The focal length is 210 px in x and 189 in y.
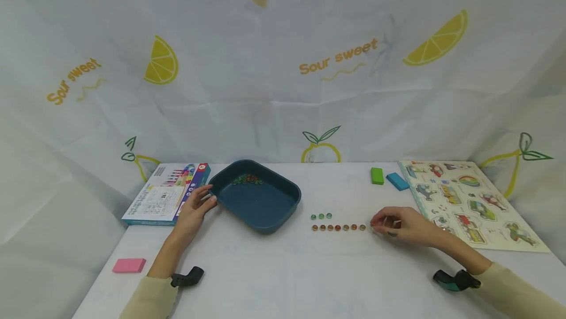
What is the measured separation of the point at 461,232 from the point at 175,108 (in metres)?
0.795

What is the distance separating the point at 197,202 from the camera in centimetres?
55.7

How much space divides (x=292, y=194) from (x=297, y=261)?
0.629ft

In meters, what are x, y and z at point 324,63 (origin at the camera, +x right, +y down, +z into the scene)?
(0.101, -0.229, 0.442)

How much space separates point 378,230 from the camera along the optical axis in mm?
480

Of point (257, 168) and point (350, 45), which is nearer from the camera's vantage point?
point (350, 45)

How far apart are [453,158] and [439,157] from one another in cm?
4.2

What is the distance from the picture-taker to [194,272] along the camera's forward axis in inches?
17.24

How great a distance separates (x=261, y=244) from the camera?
49.1cm

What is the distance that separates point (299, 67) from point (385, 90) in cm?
23.7

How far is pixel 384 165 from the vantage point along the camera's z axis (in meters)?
0.658

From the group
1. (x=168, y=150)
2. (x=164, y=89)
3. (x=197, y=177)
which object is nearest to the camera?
(x=164, y=89)

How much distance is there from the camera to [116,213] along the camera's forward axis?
53.9cm

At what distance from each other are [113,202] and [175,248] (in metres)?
0.251

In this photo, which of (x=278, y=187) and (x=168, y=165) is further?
(x=168, y=165)

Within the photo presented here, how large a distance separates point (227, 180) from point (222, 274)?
0.288m

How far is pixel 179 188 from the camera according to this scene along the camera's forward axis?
0.599m

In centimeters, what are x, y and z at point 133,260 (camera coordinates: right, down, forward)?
(-33.0, 25.5, 47.4)

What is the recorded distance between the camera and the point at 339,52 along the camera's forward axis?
433mm

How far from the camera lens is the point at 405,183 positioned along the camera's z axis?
595mm

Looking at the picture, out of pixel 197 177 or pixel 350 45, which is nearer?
pixel 350 45

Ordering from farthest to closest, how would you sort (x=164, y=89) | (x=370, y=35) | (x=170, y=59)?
(x=164, y=89) > (x=170, y=59) > (x=370, y=35)

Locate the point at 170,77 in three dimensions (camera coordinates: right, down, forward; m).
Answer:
(-0.255, -0.218, 0.493)
